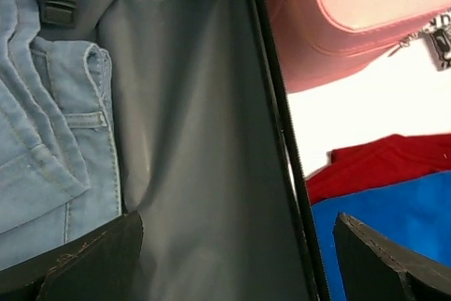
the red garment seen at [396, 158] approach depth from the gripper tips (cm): 17.0
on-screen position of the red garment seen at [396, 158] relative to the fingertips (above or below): above
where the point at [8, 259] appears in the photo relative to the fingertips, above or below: below
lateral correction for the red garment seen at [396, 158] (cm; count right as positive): +15.4
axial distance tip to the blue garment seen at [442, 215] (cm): 12.4
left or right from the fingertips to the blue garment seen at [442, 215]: right
